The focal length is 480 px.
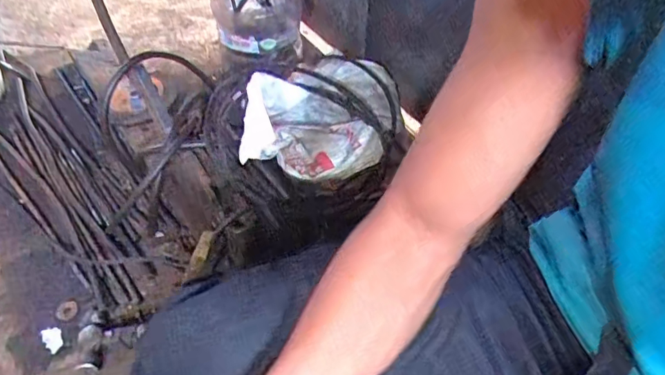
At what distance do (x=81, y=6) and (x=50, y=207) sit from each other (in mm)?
1147

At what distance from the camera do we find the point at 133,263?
38.47 inches

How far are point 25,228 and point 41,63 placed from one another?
0.768 metres

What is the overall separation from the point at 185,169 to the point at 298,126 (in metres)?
0.258

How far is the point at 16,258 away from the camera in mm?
1069

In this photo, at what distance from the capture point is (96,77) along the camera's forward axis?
1438 millimetres

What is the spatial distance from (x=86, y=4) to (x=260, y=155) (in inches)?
61.16

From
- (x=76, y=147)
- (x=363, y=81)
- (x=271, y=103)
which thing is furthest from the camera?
(x=76, y=147)

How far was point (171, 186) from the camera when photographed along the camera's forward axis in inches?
39.99

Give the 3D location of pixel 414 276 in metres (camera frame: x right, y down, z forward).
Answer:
(0.063, 0.068, 0.369)

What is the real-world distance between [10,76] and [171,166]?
96.2cm

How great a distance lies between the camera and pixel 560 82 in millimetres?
270

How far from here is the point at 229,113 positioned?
1085 mm

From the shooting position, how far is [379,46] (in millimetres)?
1186

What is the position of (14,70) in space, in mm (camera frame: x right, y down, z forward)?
(-1034, -381, 1573)

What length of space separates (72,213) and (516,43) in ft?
3.698

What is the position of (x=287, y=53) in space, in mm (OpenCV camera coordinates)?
(-123, -369, 1333)

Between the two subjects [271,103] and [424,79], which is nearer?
[271,103]

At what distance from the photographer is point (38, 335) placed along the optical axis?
92.9 cm

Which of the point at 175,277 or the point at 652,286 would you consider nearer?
the point at 652,286

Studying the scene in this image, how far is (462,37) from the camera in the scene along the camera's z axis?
128.9 centimetres

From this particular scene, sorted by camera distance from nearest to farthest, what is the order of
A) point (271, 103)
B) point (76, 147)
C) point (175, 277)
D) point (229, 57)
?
point (271, 103), point (175, 277), point (76, 147), point (229, 57)

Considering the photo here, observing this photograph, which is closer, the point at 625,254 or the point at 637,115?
the point at 637,115
